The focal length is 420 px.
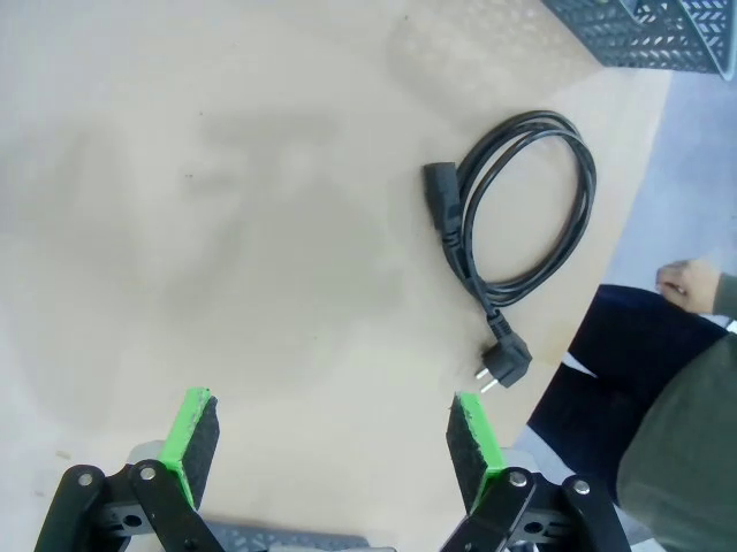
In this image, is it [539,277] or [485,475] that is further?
[539,277]

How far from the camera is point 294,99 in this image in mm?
234

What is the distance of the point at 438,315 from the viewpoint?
317mm

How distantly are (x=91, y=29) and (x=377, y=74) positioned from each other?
186mm

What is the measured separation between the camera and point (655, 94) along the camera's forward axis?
1.130ft

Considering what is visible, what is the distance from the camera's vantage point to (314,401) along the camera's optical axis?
30.0cm

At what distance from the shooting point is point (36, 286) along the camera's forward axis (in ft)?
0.67

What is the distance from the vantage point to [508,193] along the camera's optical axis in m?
0.31

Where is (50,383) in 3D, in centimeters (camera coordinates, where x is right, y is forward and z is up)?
(-22.0, 22.3, -6.8)

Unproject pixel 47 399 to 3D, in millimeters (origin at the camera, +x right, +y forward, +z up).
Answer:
(-226, 225, -80)

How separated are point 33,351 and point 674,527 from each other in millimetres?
729

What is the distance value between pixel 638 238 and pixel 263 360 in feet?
6.28

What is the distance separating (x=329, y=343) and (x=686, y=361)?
53.8 centimetres

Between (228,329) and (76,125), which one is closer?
(76,125)

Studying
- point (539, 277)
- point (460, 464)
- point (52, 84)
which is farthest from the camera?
point (539, 277)

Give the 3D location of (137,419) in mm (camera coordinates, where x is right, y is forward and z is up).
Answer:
(-163, 254, -94)

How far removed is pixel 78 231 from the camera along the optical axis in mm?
209

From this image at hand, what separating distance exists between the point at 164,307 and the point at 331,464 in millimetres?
184

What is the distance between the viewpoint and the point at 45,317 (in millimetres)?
212

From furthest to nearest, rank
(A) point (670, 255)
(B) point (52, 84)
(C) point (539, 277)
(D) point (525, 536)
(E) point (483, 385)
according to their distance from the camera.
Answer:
(A) point (670, 255)
(E) point (483, 385)
(C) point (539, 277)
(B) point (52, 84)
(D) point (525, 536)

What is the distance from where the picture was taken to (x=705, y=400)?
41.4cm

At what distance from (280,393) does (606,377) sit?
586 mm
